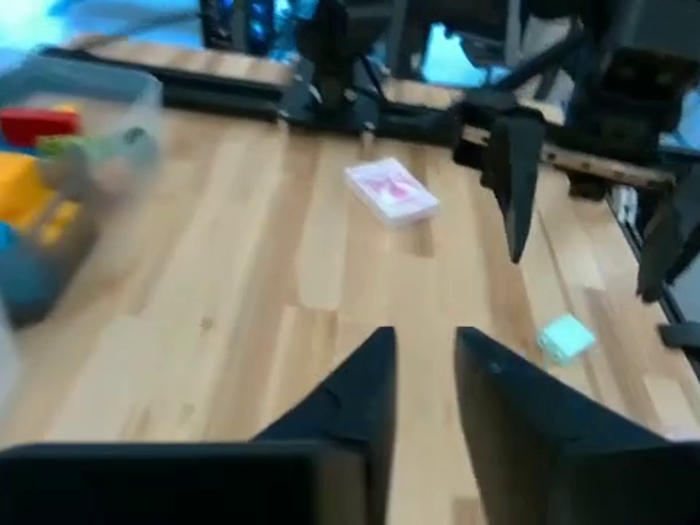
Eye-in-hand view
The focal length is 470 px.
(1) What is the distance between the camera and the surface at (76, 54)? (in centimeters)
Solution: 65.7
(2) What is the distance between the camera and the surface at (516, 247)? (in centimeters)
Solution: 24.9
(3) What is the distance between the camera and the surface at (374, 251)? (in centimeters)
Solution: 46.2
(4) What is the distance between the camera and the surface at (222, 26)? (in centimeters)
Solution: 223.0
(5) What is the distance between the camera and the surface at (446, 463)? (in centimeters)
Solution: 31.8
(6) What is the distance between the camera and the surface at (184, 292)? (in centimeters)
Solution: 40.5
